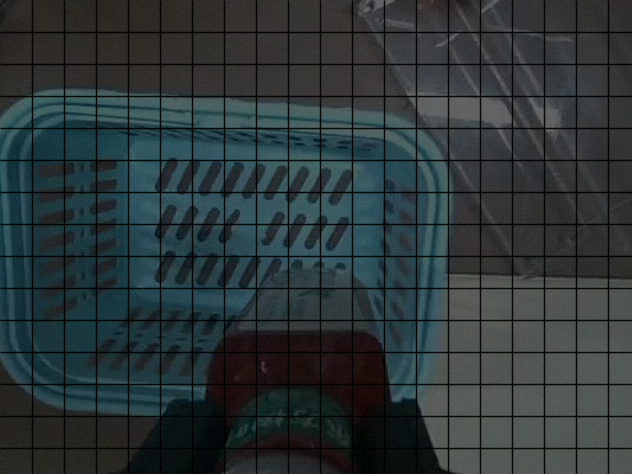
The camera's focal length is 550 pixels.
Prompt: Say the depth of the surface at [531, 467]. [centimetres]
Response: 60.3 centimetres.

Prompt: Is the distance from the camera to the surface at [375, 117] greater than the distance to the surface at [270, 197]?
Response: Nope.

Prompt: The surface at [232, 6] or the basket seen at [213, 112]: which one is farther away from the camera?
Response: The surface at [232, 6].

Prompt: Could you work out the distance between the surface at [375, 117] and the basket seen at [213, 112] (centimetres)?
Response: 10.8 centimetres.

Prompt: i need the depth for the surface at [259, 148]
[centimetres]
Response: 54.9 centimetres.

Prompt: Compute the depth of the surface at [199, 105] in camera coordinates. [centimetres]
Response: 37.0 centimetres.

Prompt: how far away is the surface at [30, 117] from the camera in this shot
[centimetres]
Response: 37.5 centimetres.

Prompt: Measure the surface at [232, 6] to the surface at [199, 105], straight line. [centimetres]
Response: 20.6 centimetres.

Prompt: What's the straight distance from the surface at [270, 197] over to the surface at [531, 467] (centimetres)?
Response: 41.8 centimetres.

